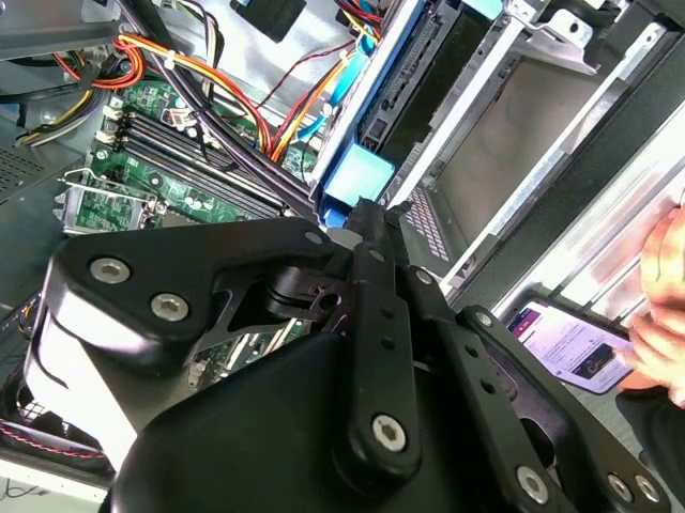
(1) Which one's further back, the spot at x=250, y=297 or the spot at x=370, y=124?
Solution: The farther one is the spot at x=370, y=124.
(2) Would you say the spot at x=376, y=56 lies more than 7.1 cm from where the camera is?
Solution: Yes.
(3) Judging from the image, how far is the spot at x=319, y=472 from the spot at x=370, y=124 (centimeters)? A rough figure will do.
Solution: My estimate is 15 cm.
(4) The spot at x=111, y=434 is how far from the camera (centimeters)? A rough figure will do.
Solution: That's 7 cm.
